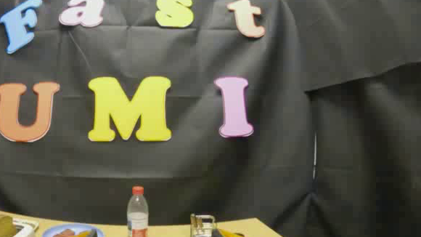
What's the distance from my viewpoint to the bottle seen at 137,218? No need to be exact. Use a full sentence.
From the lens, the bottle seen at 137,218 is about 588 mm away.

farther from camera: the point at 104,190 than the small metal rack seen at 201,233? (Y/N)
Y.

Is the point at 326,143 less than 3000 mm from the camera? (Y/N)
Y.

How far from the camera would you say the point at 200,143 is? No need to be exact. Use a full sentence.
From the viewpoint of this photo, the point at 200,143 is 1035 mm away.

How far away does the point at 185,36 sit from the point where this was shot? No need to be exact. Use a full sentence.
The distance between the lens and the point at 185,36 is 1082 mm.

